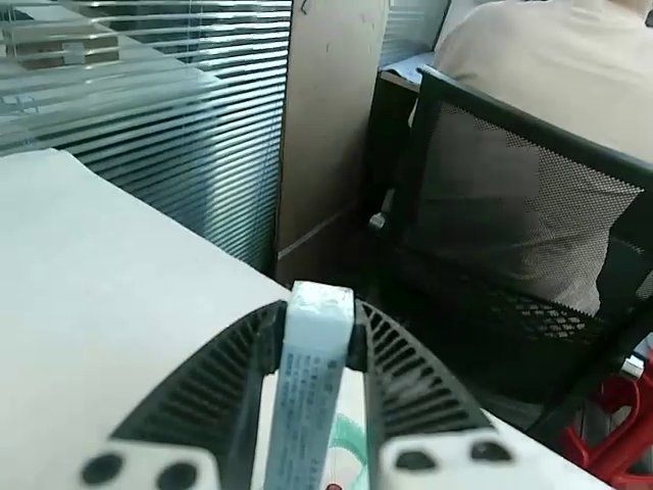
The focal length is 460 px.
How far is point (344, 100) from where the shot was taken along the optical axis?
1.22m

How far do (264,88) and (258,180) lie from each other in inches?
9.05

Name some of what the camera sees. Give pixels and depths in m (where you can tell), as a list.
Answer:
- mesh chair (491, 203)
- block (310, 378): 0.128 m

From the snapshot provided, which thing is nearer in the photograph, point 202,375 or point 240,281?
point 202,375

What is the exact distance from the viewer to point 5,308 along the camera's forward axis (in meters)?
0.44

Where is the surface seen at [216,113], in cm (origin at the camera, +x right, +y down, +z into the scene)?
(-24.6, -26.9, 94.2)

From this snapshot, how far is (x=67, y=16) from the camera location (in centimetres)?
63.6

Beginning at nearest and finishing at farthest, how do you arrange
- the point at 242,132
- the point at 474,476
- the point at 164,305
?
the point at 474,476
the point at 164,305
the point at 242,132

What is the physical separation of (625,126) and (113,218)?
67.0 cm

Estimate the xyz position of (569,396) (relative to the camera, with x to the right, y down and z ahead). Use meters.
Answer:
(0.372, 0.242, 0.740)

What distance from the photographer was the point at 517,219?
2.125ft

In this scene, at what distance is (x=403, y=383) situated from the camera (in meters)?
0.10

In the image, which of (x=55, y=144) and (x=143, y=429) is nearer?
(x=143, y=429)

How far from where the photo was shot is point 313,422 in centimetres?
13.2

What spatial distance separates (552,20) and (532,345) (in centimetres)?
47.4

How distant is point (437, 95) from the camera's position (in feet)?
2.07

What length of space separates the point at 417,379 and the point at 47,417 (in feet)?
1.28

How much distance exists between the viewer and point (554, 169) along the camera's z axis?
597 mm
